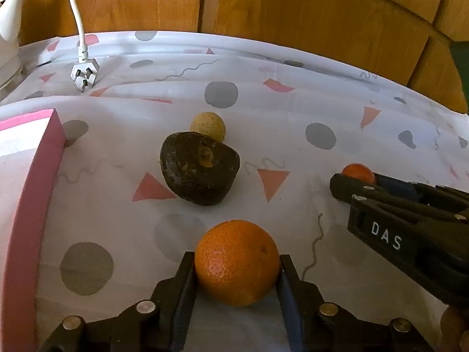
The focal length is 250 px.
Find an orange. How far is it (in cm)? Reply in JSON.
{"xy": [236, 256], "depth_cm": 9.7}
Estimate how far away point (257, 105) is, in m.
0.226
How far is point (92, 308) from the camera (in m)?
0.096
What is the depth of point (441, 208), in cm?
12.8
